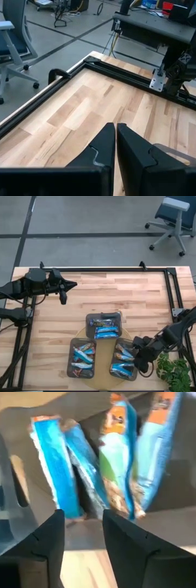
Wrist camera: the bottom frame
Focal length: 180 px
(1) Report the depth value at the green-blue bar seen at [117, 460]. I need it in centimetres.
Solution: 16.8 cm
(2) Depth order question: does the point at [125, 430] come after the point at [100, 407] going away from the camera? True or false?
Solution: False
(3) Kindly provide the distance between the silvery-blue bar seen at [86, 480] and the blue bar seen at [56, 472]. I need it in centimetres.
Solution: 3.4 cm
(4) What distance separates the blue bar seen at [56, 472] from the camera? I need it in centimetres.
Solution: 19.1 cm
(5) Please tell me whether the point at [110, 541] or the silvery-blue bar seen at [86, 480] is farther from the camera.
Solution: The silvery-blue bar seen at [86, 480]
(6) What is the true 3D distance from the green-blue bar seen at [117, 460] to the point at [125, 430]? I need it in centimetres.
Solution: 2.8 cm
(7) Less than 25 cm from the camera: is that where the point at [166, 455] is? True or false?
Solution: True
